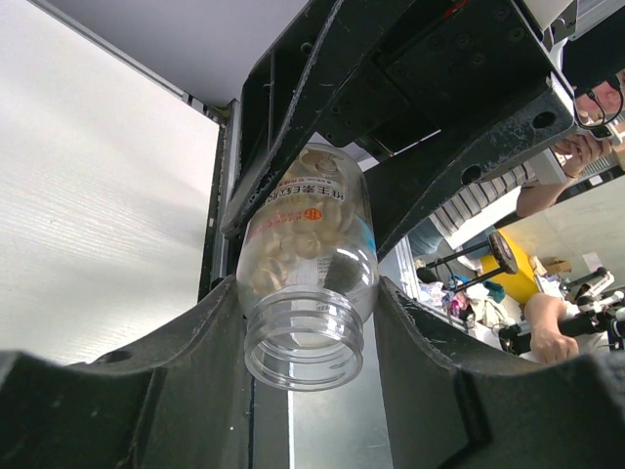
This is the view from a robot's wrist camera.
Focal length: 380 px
Find the distance between the bottle at (307, 271) and the camera. Use inches. Roughly is fine. Write numbers in words.
Five inches
